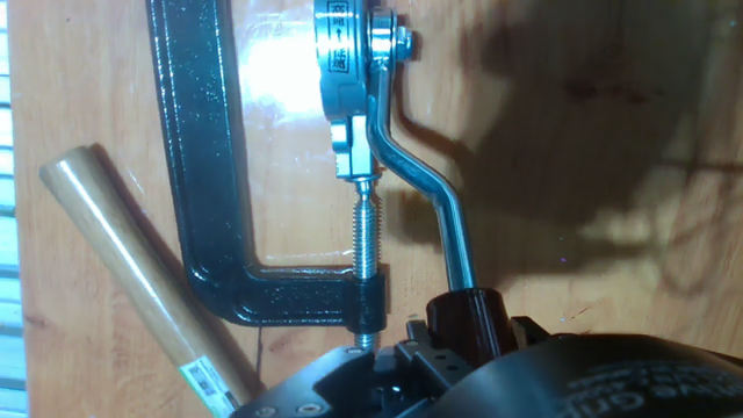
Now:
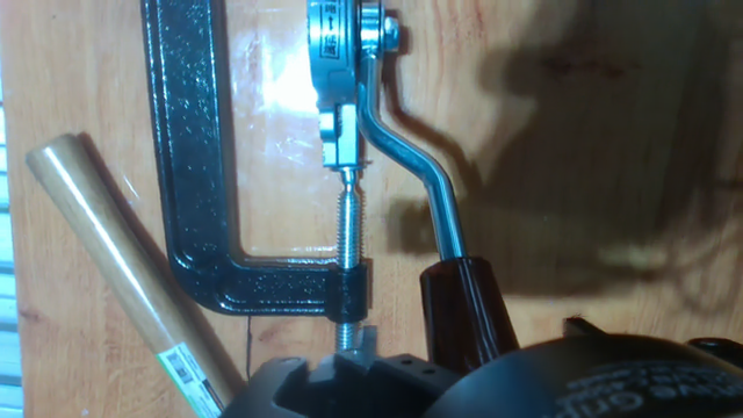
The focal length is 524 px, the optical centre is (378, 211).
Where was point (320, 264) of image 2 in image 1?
[337, 273]
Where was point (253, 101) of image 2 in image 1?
[273, 114]
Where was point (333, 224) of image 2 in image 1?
[349, 234]
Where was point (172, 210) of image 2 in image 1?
[187, 220]
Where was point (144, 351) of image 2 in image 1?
[153, 359]
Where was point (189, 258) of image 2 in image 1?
[206, 270]
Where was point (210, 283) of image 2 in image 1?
[227, 295]
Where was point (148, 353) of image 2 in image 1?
[158, 362]
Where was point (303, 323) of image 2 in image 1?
[315, 333]
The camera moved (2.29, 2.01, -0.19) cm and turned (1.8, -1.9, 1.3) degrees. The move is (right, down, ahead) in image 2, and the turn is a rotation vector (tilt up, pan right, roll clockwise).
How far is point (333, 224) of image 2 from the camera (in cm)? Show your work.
Match in image 1: (349, 234)
Lens distortion: small
Corrected for the turn = (349, 234) rotated by (-1.8, 1.9, -1.3) degrees = (367, 251)
Shift in x = 367 - 333 = 34 px
Pixels from centre = 367 - 378 = -11 px
Depth = (focal length * move right - pixels from centre * move ahead) / shift = (524 * 2.29 - (-11) * (-0.19)) / 34 = (1199.96 - 2.09) / 34 = 1197.87 / 34 = 35.2 cm
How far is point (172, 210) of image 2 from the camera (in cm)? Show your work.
Match in image 1: (187, 220)
Lens distortion: small
Corrected for the turn = (187, 220) rotated by (-1.8, 1.9, -1.3) degrees = (207, 240)
Shift in x = 207 - 172 = 35 px
Pixels from centre = 207 - 378 = -171 px
Depth = (focal length * move right - pixels from centre * move ahead) / shift = (524 * 2.29 - (-171) * (-0.19)) / 35 = (1199.96 - 32.49) / 35 = 1167.47 / 35 = 33.4 cm
